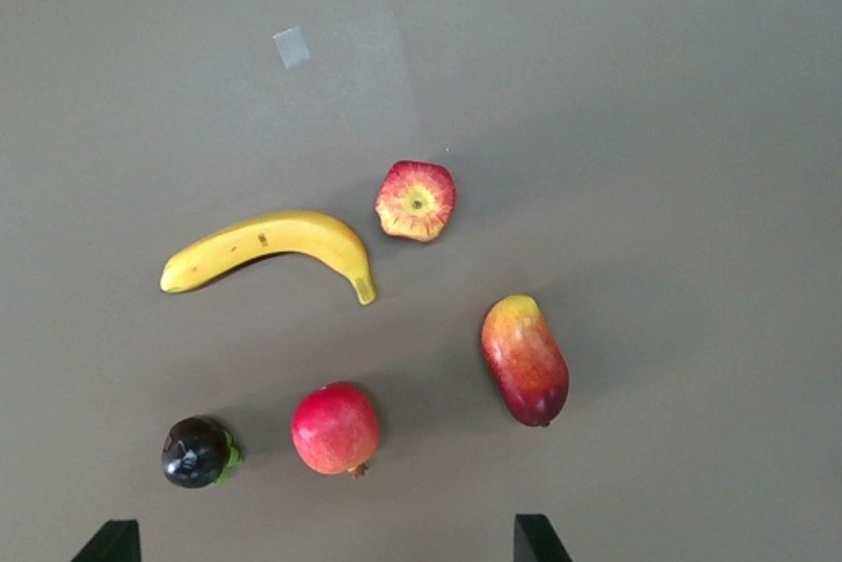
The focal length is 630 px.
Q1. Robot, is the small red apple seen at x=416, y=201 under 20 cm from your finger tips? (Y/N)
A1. N

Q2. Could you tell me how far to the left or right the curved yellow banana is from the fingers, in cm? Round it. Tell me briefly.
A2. Best guess: 4 cm to the left.

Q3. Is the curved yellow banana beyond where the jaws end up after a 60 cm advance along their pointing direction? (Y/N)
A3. N

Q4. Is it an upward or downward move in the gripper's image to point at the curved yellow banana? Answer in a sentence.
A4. Shift up.

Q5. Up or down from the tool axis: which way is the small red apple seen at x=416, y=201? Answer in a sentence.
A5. It's up.

